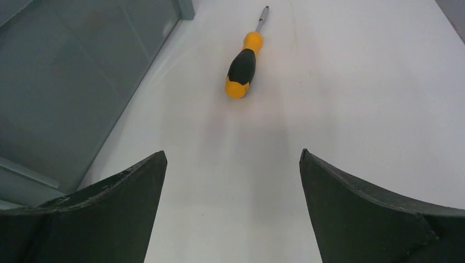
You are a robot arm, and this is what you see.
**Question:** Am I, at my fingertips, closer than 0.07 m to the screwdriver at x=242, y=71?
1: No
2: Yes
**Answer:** 1

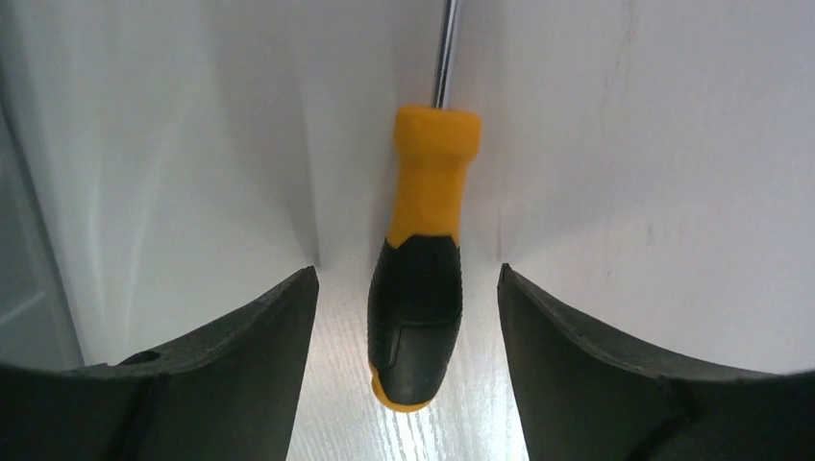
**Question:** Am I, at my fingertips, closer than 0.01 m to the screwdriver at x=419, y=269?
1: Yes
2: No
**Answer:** 2

